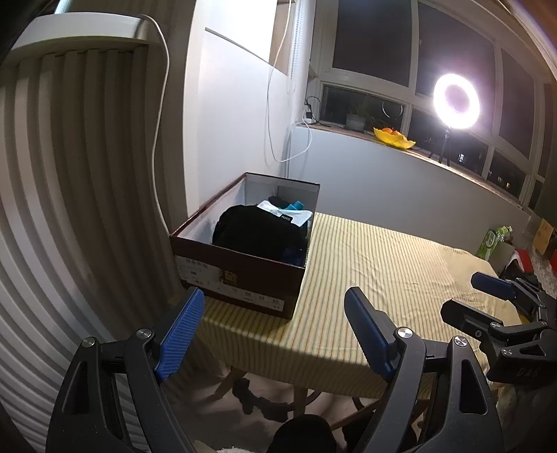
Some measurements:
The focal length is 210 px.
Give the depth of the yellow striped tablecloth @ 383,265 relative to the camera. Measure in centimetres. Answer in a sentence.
In this image, the depth of the yellow striped tablecloth @ 383,265 is roughly 40.7 cm.
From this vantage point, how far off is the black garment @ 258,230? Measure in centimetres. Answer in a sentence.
The black garment @ 258,230 is at a depth of 32.6 cm.
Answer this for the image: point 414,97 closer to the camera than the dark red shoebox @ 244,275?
no
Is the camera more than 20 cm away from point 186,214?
yes
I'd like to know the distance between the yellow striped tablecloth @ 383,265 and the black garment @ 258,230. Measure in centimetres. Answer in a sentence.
The straight-line distance between the yellow striped tablecloth @ 383,265 and the black garment @ 258,230 is 27.6 cm.
